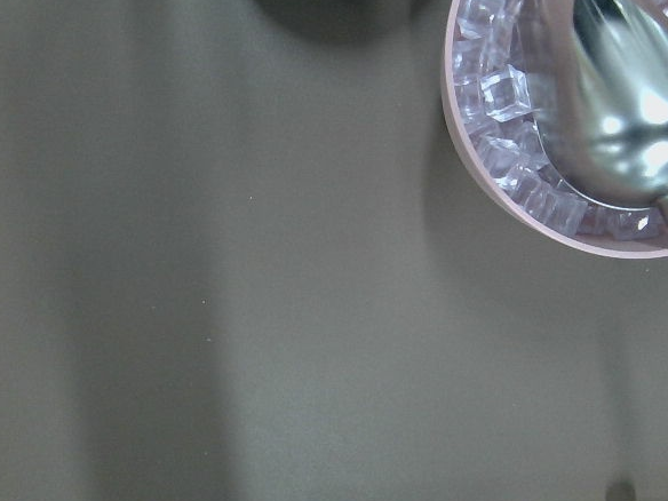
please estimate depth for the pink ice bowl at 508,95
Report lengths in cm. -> roughly 30.2 cm
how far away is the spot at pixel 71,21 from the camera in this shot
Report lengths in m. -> roughly 0.342 m
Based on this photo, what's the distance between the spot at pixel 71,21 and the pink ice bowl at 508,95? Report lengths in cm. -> roughly 28.0 cm
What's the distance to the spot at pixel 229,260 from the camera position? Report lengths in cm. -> roughly 35.3 cm
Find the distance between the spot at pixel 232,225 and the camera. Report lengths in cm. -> roughly 35.3 cm
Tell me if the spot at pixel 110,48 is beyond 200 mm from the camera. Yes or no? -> yes
